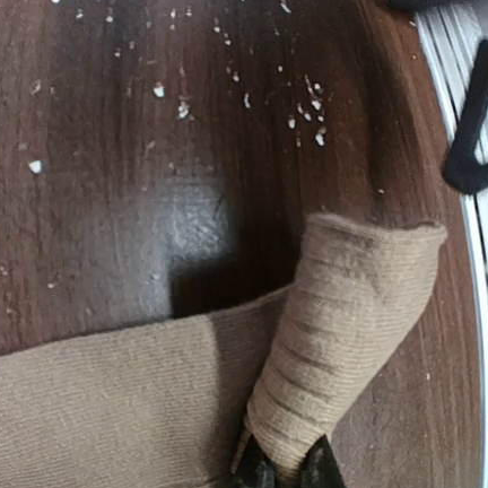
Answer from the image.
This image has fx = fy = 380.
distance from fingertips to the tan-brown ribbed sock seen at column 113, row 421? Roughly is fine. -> The fingertips are 5cm from the tan-brown ribbed sock seen at column 113, row 421.
